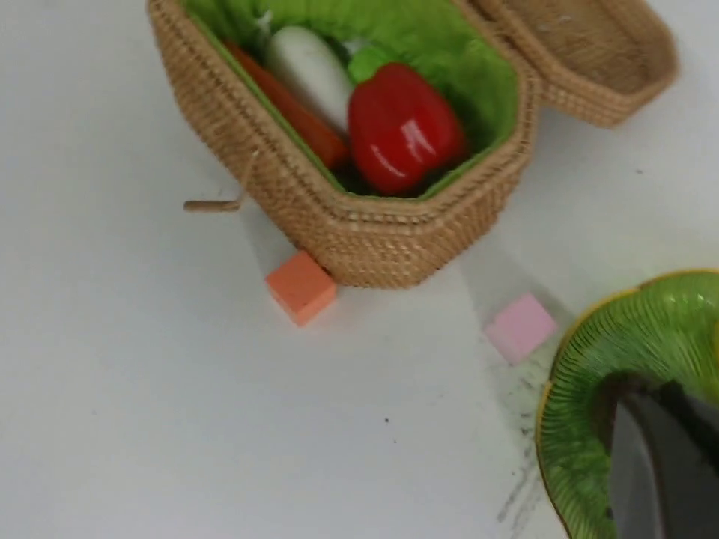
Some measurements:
the surface at (711, 245) z-depth (cm): 51
camera-to-surface at (437, 157) distance (cm): 43
the surface at (17, 189) distance from the surface at (711, 245) (cm): 53
the surface at (663, 236) behind the surface at (607, 467) (depth) (cm): 8
distance the surface at (437, 157) to the surface at (663, 236) (cm): 21
